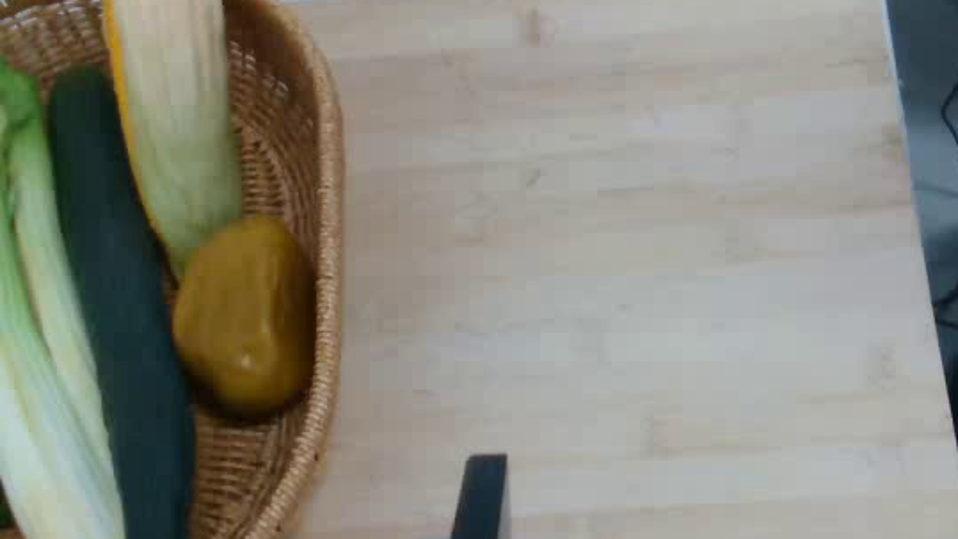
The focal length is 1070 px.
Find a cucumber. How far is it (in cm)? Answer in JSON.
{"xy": [109, 241], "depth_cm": 51.0}
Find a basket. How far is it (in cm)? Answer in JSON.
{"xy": [255, 468], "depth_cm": 50.9}
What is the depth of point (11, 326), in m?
0.49
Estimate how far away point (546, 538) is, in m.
0.49
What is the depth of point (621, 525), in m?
0.49
